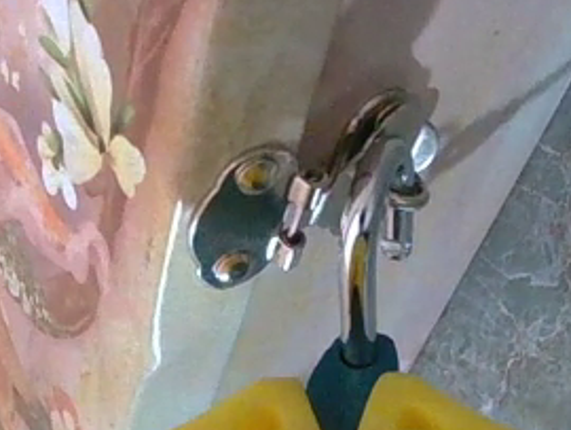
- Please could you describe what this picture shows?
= A close-up of a shiny metal hasp on a flower-decorated surface, with a padlock's curved shackle beside it and yellow gripper fingers at the bottom edge.
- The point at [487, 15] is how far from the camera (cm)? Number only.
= 10.7
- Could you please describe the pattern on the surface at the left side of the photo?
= It has a floral pattern with pale cream flowers and green leaves on a pinkish background.
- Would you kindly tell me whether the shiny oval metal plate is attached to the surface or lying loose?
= Attached to the surface
